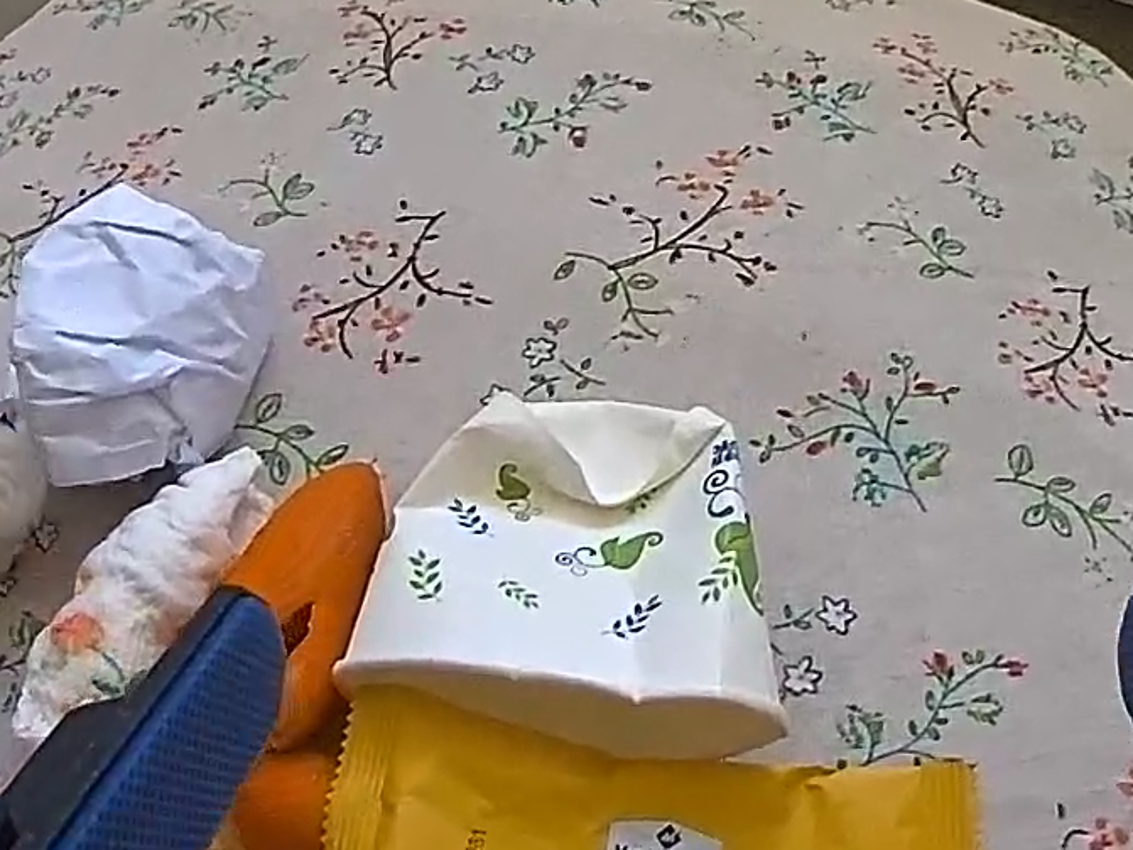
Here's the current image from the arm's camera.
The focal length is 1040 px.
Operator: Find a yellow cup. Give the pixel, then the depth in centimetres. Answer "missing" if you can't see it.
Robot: missing
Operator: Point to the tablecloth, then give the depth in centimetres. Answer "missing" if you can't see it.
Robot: x=725, y=66, 35.6 cm
